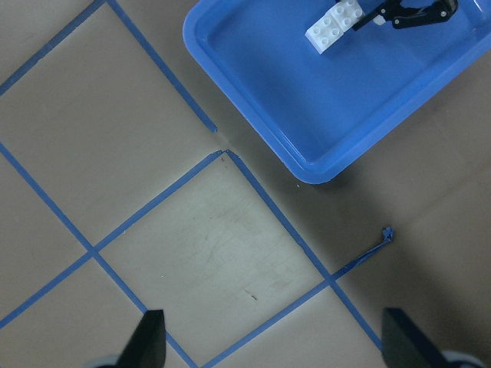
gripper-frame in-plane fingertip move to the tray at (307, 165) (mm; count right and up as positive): [66, 51]
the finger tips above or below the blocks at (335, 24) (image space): below
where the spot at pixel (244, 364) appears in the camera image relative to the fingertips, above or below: below
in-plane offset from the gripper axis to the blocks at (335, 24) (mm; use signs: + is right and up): [93, 222]
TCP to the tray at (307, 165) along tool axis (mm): 313
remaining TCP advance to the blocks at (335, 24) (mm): 289
